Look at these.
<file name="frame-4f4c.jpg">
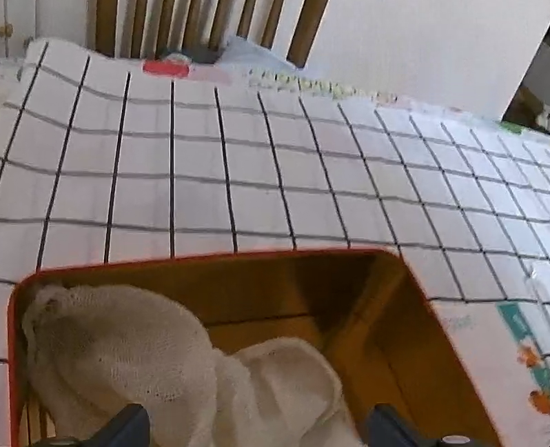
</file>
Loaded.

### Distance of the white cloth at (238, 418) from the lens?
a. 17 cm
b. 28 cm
a

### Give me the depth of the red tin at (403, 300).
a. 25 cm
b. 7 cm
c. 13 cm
a

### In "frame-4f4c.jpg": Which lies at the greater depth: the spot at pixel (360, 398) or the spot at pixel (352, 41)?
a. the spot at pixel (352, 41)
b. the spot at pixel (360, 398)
a

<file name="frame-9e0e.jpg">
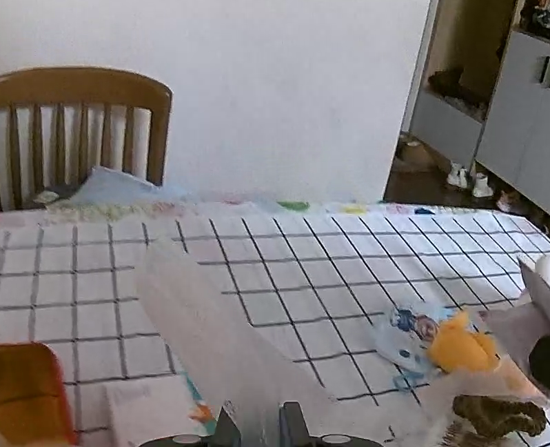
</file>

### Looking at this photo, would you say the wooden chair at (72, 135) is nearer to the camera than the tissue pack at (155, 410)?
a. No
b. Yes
a

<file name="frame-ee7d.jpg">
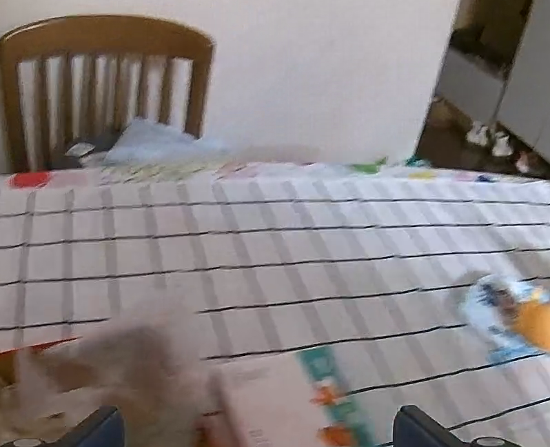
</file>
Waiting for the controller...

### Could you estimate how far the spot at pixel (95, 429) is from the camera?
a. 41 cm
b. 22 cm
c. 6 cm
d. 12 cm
d

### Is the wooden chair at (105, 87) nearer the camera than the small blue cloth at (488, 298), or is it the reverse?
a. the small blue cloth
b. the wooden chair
a

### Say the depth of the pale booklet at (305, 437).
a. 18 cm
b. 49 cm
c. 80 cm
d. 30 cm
d

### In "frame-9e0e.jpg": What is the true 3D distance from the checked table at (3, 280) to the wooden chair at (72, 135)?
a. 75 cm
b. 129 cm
a

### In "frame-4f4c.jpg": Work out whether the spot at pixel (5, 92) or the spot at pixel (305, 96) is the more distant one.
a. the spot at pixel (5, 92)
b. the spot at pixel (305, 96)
b

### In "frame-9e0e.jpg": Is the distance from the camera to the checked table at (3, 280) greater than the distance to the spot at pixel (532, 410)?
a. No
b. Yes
b

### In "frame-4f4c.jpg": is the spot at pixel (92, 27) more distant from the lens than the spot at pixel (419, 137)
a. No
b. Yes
b

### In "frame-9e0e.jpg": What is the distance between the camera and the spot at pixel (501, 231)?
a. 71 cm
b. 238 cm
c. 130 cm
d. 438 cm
a

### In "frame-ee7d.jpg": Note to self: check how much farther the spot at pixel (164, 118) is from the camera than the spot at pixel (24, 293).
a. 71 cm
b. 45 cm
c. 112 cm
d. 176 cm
a

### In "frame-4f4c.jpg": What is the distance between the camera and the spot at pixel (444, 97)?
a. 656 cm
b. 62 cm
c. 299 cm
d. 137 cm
d

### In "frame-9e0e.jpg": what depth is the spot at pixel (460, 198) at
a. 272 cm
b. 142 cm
a

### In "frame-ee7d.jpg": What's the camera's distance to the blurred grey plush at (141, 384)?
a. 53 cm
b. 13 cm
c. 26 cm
c

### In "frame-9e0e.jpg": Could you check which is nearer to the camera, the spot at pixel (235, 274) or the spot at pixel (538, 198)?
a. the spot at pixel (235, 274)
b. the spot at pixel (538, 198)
a

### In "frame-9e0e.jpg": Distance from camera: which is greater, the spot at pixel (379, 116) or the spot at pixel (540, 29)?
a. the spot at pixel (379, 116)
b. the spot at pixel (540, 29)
b

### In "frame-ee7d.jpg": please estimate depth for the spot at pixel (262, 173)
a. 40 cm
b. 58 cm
b

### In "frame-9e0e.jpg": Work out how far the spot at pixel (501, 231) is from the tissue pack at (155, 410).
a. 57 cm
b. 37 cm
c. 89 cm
a

